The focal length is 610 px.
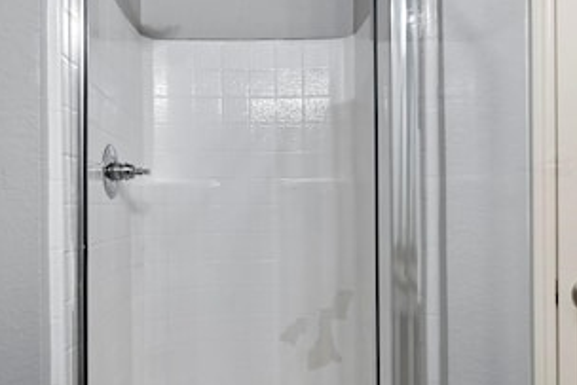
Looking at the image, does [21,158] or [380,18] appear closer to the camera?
[21,158]

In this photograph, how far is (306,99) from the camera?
5.48 feet

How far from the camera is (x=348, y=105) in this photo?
1510 mm

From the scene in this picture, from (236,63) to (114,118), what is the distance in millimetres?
436

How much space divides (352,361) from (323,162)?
1.72 ft

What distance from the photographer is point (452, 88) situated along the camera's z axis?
795 millimetres

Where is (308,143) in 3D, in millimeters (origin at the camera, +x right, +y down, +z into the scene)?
(51, -134, 1686)

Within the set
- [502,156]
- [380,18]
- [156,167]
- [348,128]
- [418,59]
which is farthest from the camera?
[156,167]

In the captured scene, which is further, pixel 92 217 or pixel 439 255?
pixel 92 217

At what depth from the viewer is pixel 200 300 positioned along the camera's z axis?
1767 mm

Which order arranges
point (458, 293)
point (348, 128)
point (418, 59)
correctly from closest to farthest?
point (458, 293) → point (418, 59) → point (348, 128)

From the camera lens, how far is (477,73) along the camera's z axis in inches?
26.2

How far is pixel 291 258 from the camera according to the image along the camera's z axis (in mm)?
1689

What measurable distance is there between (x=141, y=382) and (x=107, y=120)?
77cm

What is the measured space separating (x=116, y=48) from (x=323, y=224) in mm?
706

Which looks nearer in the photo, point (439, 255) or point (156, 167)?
point (439, 255)

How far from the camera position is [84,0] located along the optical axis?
1.24m

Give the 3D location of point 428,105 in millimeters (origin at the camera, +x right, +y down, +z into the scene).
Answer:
(207, -130, 931)

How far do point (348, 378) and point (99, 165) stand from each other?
751mm

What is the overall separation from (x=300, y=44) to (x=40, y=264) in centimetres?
94

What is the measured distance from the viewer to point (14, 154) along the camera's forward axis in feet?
3.35

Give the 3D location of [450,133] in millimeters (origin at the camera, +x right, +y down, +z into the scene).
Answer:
(211, -76, 816)

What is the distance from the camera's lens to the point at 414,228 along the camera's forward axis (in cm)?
98
